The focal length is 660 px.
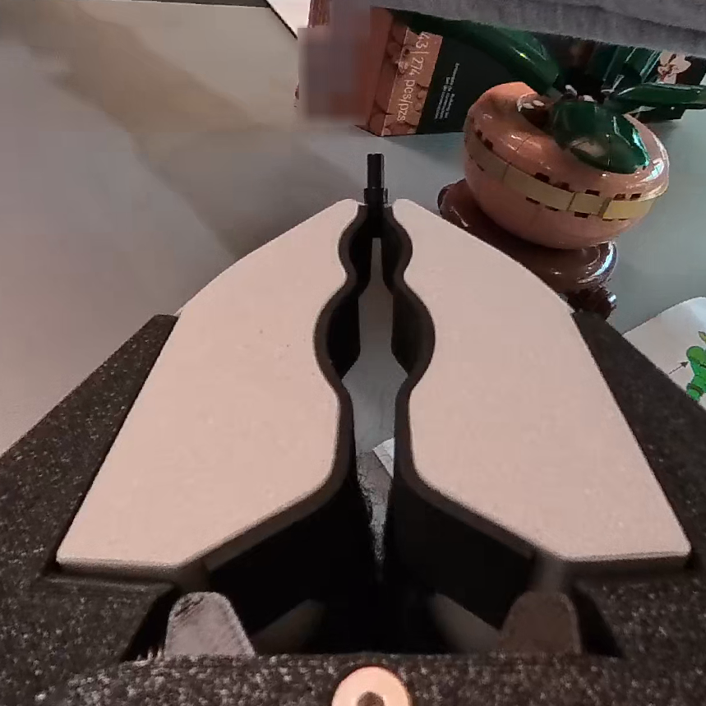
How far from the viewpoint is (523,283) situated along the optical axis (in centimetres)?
10.0

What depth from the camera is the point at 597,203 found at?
8.98 inches

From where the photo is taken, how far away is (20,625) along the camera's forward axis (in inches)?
2.56

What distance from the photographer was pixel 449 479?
74 mm

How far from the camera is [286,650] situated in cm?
17.1

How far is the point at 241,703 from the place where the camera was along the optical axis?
0.056m

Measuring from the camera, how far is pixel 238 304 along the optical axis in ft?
0.323
